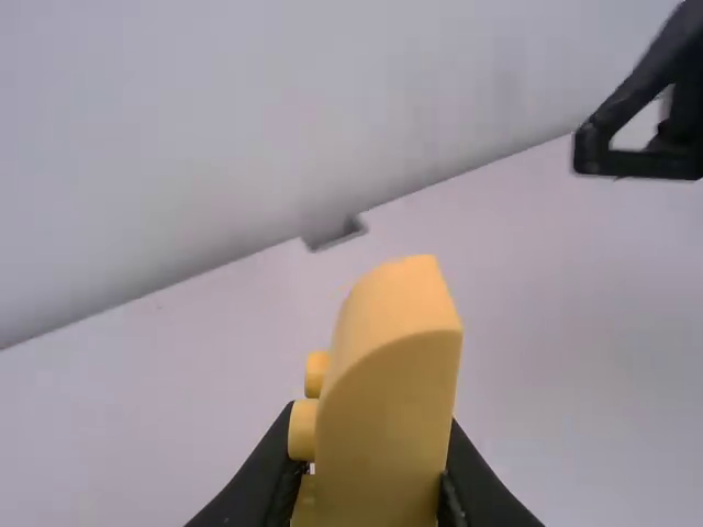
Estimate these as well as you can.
the surface at (642, 496) distance to camera (inches): 10.5
far object the surface at (662, 32) vs the surface at (435, 286): surface at (662, 32)
depth to the curved yellow block @ (391, 406) (inches): 2.6
which farther the surface at (594, 100) or the surface at (59, 240): surface at (594, 100)
the surface at (499, 271) observed depth (inches): 15.8
